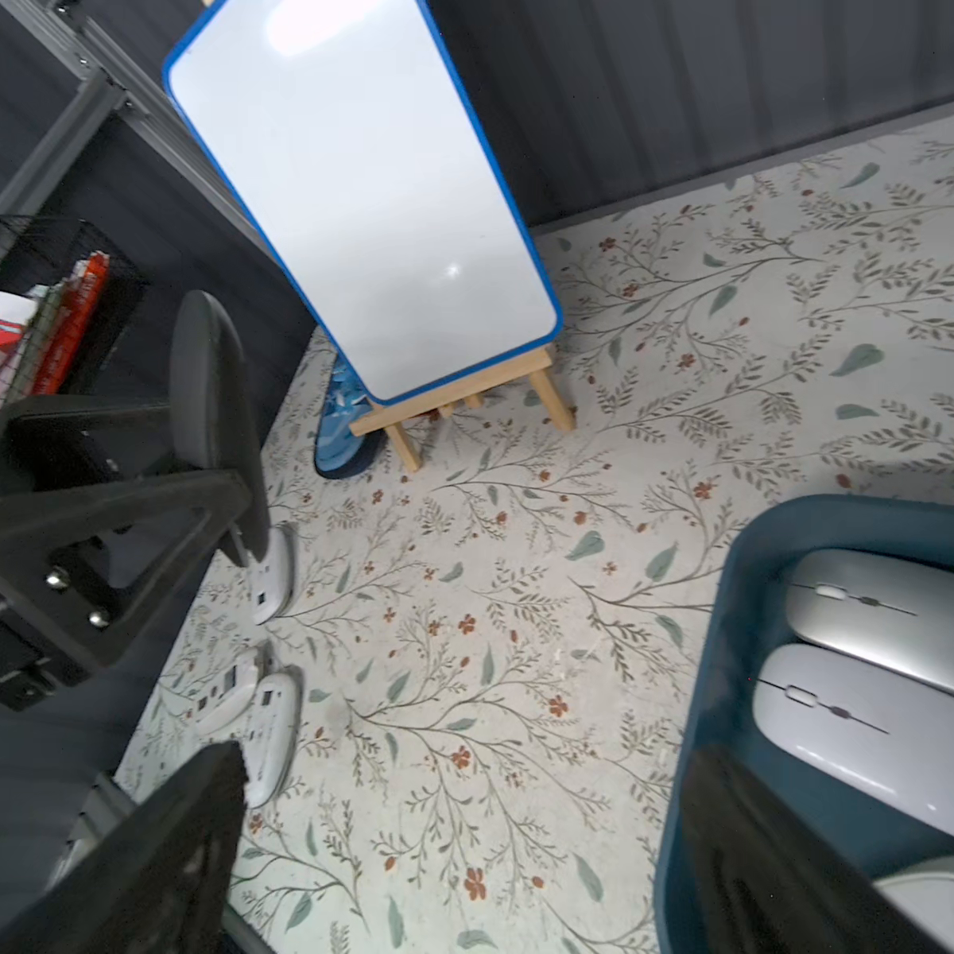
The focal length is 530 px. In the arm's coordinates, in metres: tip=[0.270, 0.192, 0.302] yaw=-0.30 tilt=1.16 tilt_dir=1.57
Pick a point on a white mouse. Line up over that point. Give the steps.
White mouse: at (886, 733)
Where the gripper would land: (765, 839)
Offset right in the picture ≈ 0.070 m
Offset up in the picture ≈ 0.040 m
Picture right, in the arm's axes = (cos(yaw), sin(yaw)) = (cos(-0.30), sin(-0.30)) = (0.955, -0.296)
Picture up, in the arm's axes = (-sin(yaw), cos(yaw)) = (0.296, 0.955)
Move = offset right × picture right + offset up × picture up = 0.070 × (0.955, -0.296) + 0.040 × (0.296, 0.955) = (0.079, 0.017) m
Goal = tip + move = (0.270, 0.192) + (0.079, 0.017) = (0.349, 0.209) m
Distance to move = √(0.079² + 0.017²) = 0.081 m
Already lined up (within 0.02 m)? 0.081 ≥ 0.02, so no
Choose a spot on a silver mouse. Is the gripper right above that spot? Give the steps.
Silver mouse: at (923, 621)
Where the gripper would land: (765, 839)
Offset right in the picture ≈ 0.103 m
Offset up in the picture ≈ 0.085 m
Picture right, in the arm's axes = (cos(yaw), sin(yaw)) = (cos(-0.30), sin(-0.30)) = (0.955, -0.296)
Picture up, in the arm's axes = (-sin(yaw), cos(yaw)) = (0.296, 0.955)
Move = offset right × picture right + offset up × picture up = 0.103 × (0.955, -0.296) + 0.085 × (0.296, 0.955) = (0.124, 0.051) m
Goal = tip + move = (0.270, 0.192) + (0.124, 0.051) = (0.394, 0.243) m
Distance to move = √(0.124² + 0.051²) = 0.134 m
Lined up (within 0.02 m)? 0.134 ≥ 0.02, so no
